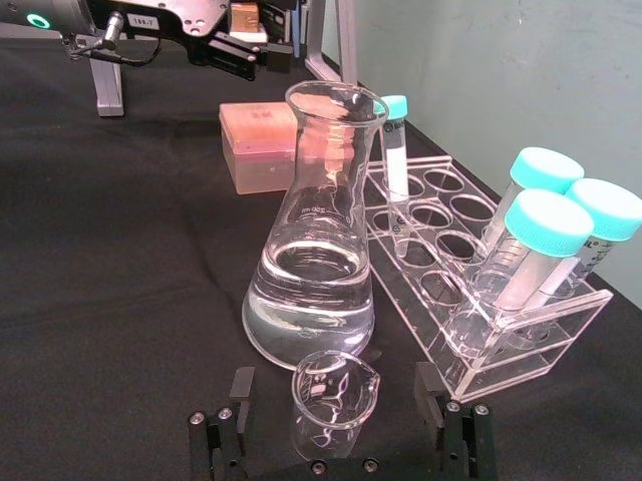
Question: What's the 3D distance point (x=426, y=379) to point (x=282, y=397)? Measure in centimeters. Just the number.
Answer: 10.1

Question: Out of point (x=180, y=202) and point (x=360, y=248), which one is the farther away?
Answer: point (x=180, y=202)

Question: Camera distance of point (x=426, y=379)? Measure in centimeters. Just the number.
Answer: 14.7

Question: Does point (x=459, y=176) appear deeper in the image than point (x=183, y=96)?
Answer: no

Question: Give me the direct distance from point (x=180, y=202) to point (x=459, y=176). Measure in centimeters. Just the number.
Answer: 23.4

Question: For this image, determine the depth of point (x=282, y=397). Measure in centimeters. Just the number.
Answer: 22.0

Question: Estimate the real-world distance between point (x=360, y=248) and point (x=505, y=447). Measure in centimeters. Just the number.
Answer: 13.6

